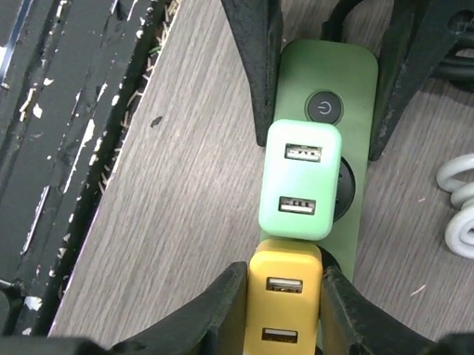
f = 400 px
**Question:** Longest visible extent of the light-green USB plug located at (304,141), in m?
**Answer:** 0.039 m

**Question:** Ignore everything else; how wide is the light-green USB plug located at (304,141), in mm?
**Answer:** 24 mm

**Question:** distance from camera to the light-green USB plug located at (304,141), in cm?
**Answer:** 13.3 cm

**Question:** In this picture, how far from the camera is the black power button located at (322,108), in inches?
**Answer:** 7.0 in

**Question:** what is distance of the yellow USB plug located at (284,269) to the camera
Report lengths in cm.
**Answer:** 13.6 cm

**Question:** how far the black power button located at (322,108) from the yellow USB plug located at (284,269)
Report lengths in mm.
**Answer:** 81 mm

